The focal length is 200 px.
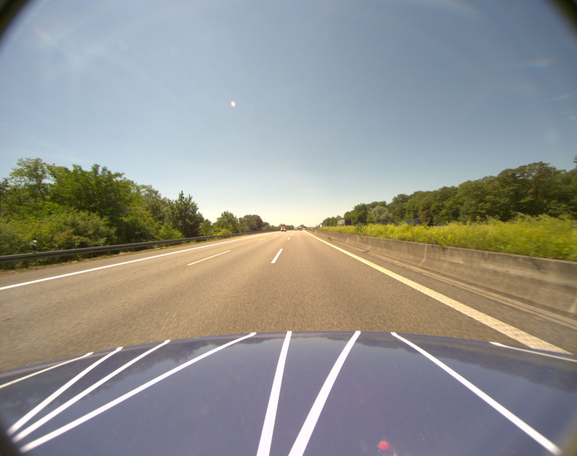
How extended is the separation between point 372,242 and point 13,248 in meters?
20.0

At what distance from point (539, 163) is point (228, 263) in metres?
104

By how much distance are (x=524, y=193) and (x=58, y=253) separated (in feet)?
354

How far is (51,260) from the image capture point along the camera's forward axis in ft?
39.1

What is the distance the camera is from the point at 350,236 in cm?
1648

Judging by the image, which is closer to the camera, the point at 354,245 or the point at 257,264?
the point at 257,264

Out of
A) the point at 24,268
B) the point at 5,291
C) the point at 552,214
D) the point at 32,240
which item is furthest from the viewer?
the point at 552,214

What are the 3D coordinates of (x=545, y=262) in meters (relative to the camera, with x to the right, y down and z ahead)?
(4.83, 0.61, 3.82)

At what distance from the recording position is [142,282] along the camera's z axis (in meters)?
6.65

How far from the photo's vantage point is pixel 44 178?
4100cm

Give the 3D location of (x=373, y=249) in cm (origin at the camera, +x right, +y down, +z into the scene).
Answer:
(466, 108, 1126)

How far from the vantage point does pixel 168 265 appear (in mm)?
9946

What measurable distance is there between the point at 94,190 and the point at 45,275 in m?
12.6

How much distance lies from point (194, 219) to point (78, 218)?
20.2m

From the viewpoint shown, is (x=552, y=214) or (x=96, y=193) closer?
(x=96, y=193)

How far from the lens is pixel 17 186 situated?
40.7 metres

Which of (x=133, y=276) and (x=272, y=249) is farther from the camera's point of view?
(x=272, y=249)

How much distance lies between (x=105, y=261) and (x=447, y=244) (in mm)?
16868

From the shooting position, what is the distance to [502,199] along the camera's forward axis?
223ft

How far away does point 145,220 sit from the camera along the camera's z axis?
24210 mm

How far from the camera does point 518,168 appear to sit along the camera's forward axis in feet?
225

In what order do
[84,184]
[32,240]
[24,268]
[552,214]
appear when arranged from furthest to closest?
1. [552,214]
2. [84,184]
3. [32,240]
4. [24,268]

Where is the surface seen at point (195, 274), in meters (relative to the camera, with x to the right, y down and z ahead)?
(-3.57, 1.67, 7.69)
